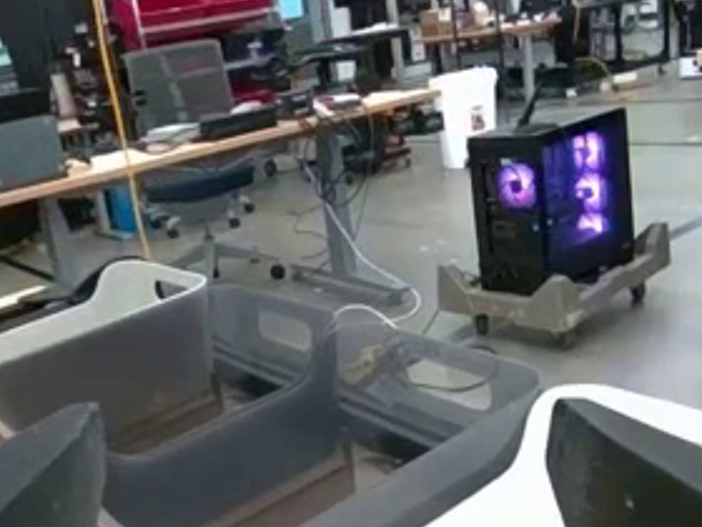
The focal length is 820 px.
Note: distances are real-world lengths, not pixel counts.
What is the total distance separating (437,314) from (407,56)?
2.20 m

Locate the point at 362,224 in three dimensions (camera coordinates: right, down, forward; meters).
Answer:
(0.037, -0.168, 3.621)

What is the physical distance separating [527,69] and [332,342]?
440.2cm

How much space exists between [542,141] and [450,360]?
1.91 metres

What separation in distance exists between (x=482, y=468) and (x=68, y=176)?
6.165 feet

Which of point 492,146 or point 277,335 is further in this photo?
point 492,146

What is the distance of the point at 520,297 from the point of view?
2352 mm

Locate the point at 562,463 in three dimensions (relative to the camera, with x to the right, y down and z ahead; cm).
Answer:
(2.6, 2.5, 10.6)

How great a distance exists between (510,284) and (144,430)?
1.93 meters

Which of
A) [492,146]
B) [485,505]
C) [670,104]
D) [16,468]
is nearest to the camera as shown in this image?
[16,468]

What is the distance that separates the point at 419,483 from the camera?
336 millimetres

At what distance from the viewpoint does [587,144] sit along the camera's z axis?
2382 millimetres

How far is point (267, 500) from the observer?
46.1 cm

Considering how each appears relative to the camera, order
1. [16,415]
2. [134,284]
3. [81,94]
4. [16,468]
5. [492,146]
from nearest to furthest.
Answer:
1. [16,468]
2. [16,415]
3. [134,284]
4. [492,146]
5. [81,94]

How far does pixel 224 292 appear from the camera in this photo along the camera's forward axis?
1.894ft

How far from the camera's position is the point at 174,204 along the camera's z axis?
8.631 feet

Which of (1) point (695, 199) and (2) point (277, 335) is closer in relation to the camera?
(2) point (277, 335)

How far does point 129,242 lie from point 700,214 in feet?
7.02

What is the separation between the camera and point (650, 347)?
227.1 cm

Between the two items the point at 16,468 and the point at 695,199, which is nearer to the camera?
the point at 16,468

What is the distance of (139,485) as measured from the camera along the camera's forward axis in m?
0.40

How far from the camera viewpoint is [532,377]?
1.282ft

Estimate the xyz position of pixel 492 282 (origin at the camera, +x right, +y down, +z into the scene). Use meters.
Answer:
(0.400, 0.057, 2.433)
